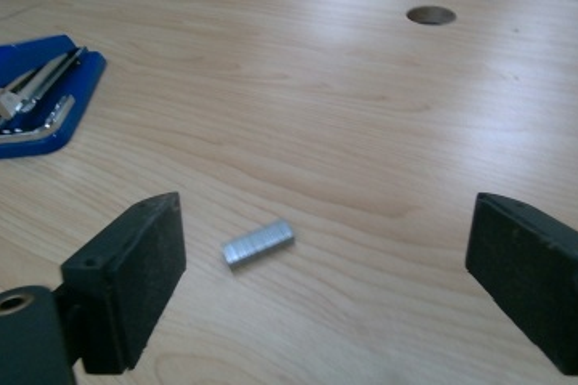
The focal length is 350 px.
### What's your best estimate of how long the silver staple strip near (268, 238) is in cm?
About 3.6 centimeters

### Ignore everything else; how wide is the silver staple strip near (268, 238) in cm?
About 1.4 centimeters

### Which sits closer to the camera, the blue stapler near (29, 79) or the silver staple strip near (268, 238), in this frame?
The silver staple strip

